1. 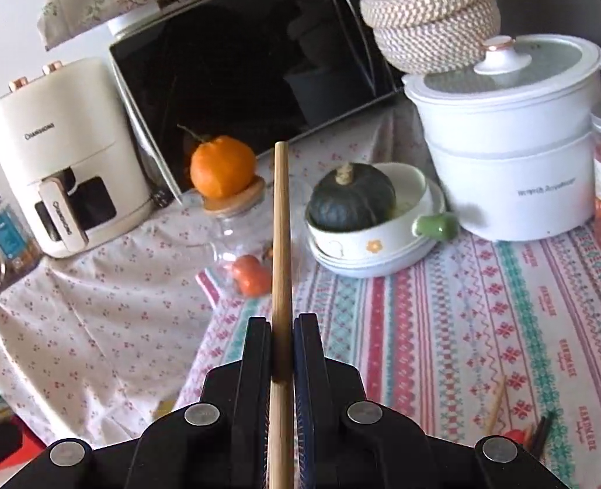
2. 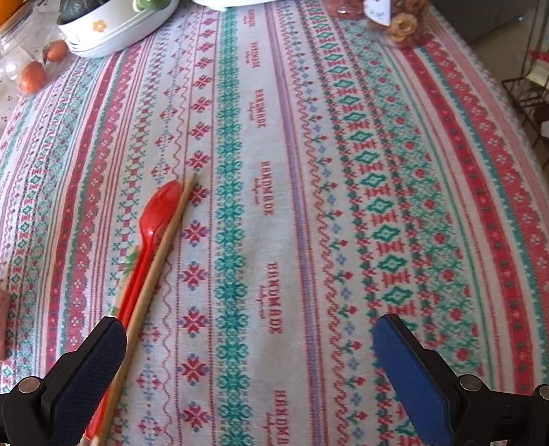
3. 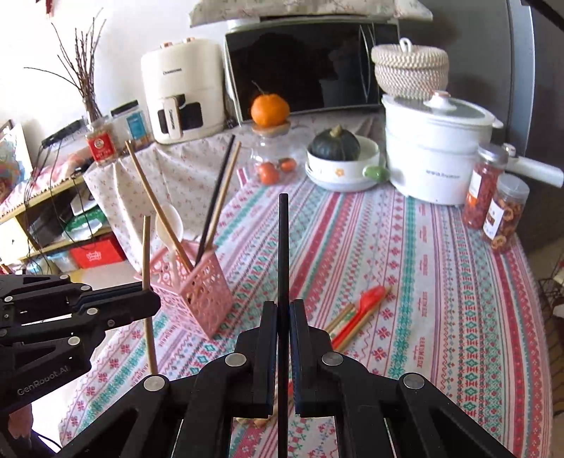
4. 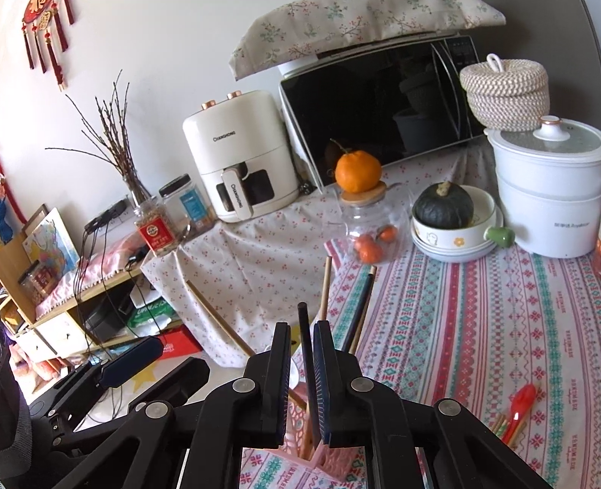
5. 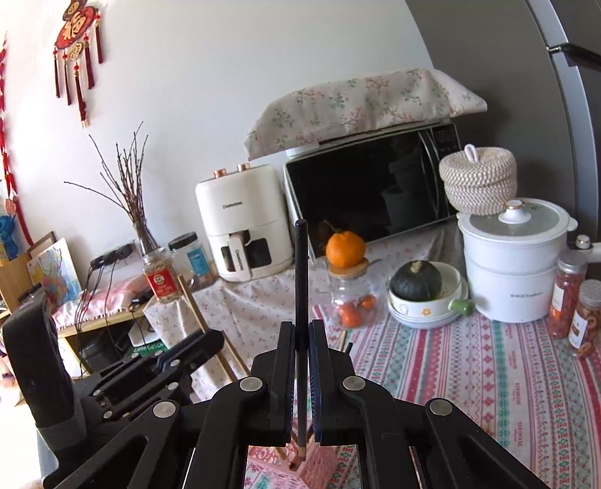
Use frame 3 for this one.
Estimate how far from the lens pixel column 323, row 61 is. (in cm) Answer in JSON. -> {"answer_cm": 54.7}
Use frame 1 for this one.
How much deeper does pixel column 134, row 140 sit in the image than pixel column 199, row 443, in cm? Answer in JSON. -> {"answer_cm": 60.8}
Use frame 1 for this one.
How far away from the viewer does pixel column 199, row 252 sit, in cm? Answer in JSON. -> {"answer_cm": 70.6}
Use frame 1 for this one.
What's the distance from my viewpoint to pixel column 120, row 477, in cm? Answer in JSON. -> {"answer_cm": 7.0}
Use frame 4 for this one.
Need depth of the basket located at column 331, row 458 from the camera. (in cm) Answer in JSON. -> {"answer_cm": 18.8}
